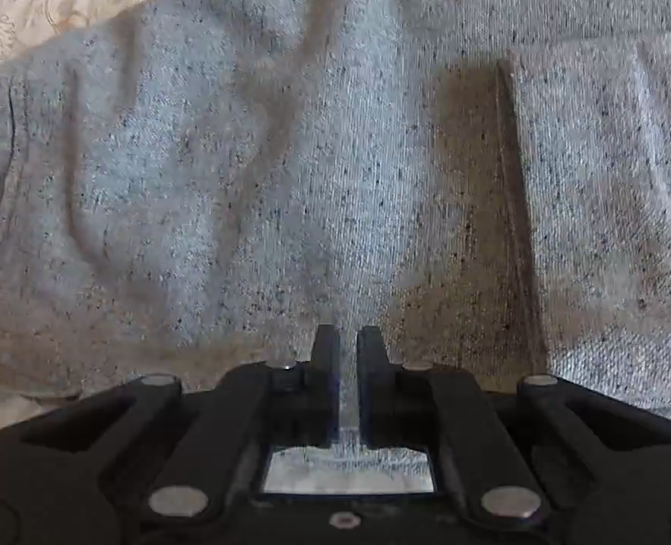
nearest pick (the spot at pixel [523, 278], the spot at pixel [52, 387]): spot at pixel [523, 278]
the spot at pixel [108, 42] camera distance (m): 0.242
camera depth of the spot at pixel [646, 220] (m): 0.162
camera depth of the spot at pixel [492, 471] (m): 0.065
the spot at pixel [30, 363] camera range (m): 0.210
Euclidean the spot at pixel [646, 220]–the spot at pixel [183, 219] (m): 0.165
the spot at pixel [183, 219] depth from viewpoint (m): 0.213
